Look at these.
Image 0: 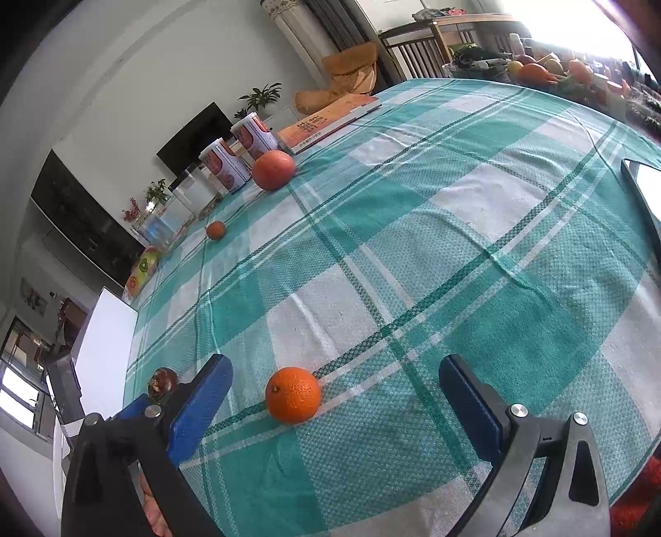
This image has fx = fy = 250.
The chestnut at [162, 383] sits 20.2 cm from the camera.
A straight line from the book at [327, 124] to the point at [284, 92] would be 255.5 cm long.
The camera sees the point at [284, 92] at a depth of 217.1 cm.
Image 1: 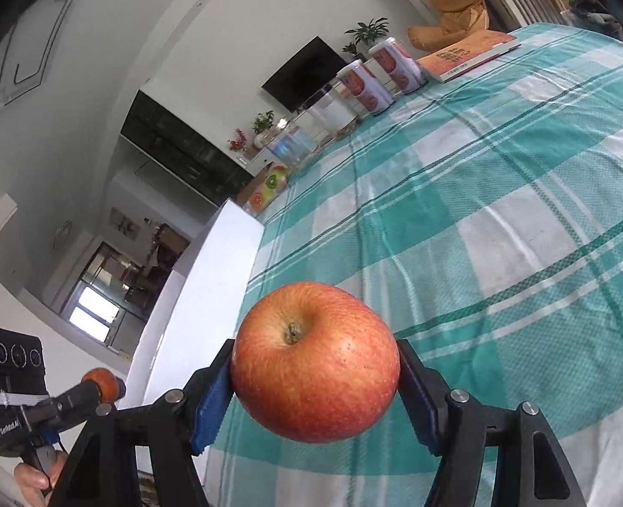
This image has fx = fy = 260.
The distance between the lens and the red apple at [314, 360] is 7.5 cm.
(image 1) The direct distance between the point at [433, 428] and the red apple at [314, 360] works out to 4.2 cm.
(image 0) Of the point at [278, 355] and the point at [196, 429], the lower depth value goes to the point at [196, 429].
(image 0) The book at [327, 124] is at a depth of 41.8 cm.
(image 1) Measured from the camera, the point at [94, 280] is 406.9 cm away.
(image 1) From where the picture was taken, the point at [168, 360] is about 27.5 cm away.
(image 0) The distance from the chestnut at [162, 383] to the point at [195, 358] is 4.7 cm.
